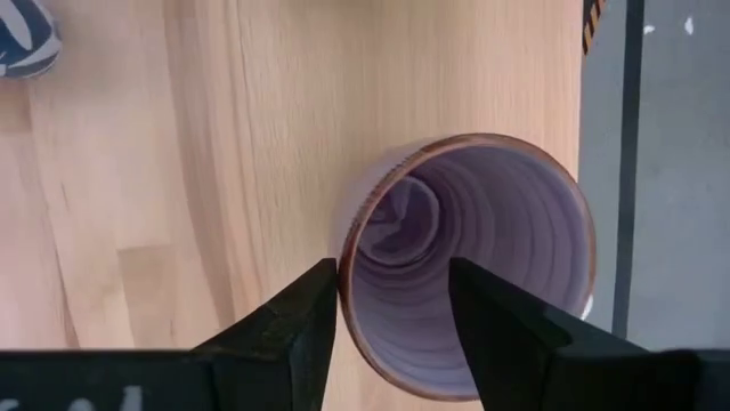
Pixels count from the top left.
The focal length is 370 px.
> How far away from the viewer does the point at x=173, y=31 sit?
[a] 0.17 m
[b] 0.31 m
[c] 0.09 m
[b]
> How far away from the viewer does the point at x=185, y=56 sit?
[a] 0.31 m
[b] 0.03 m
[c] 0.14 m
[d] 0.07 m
[a]
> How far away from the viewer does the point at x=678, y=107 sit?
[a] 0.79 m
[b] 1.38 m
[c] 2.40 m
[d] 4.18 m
[b]
